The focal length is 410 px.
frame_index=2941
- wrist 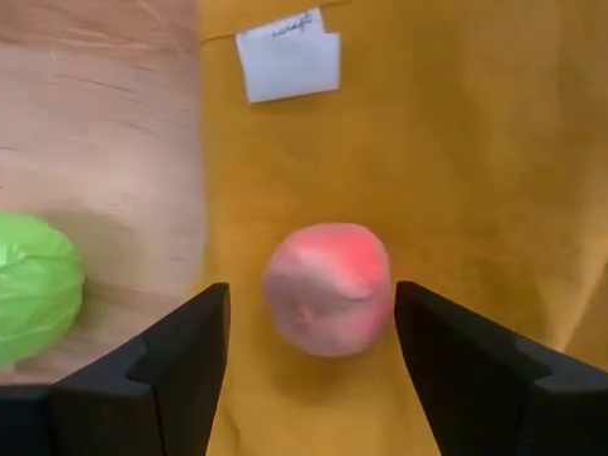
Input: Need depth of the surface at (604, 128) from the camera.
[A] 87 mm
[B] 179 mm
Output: A
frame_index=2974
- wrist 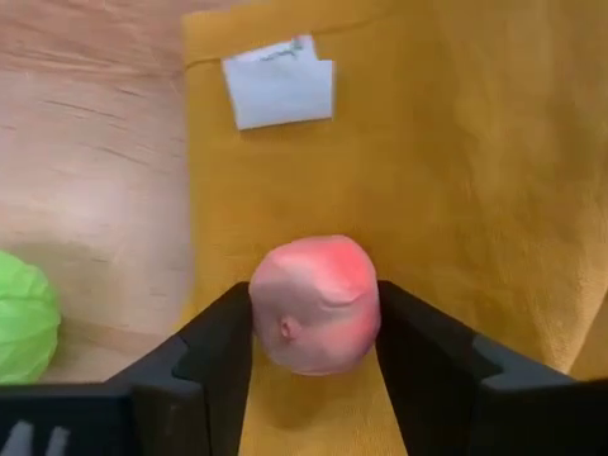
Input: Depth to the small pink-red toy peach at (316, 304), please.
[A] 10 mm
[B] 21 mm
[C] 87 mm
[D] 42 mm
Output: C
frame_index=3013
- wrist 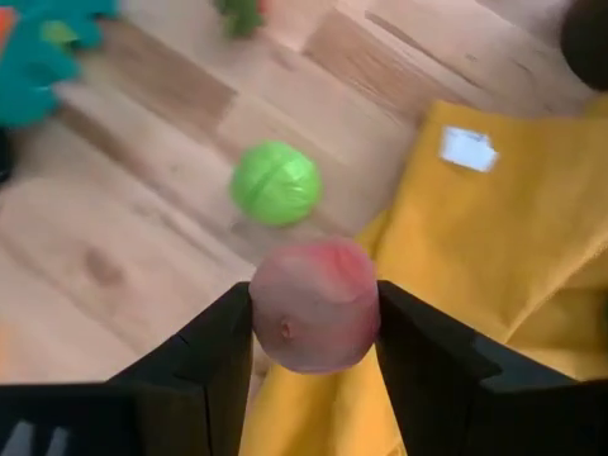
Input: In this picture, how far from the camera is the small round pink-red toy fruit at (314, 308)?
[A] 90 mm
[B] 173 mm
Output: A
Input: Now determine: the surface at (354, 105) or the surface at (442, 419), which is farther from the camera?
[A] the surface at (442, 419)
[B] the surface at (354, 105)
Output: B
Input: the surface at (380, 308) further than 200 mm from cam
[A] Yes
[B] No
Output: B
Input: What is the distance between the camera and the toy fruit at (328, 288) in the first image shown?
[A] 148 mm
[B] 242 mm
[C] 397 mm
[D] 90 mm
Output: D
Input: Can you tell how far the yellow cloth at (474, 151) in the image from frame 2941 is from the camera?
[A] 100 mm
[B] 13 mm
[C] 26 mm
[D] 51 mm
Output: A
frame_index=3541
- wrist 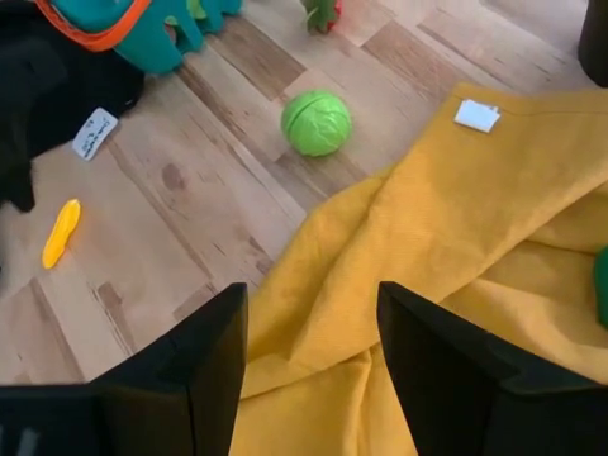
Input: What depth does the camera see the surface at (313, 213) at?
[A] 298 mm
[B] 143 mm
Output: A
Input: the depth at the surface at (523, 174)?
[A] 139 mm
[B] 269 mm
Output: B
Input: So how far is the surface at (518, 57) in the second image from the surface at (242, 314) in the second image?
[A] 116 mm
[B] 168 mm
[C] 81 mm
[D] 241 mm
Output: C
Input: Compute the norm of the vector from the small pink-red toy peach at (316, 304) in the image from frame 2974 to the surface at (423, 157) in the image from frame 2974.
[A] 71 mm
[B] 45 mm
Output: B
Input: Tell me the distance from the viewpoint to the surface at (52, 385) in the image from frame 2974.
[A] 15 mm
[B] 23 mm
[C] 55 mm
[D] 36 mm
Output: D
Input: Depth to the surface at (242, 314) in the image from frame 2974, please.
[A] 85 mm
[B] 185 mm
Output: A
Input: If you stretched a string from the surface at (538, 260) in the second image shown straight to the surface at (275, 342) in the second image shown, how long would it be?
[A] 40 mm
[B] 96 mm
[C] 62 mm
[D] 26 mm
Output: C
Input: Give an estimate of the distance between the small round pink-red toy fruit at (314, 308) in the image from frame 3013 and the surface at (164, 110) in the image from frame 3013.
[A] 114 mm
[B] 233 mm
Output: B
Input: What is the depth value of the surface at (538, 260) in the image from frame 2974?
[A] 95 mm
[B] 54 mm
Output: A
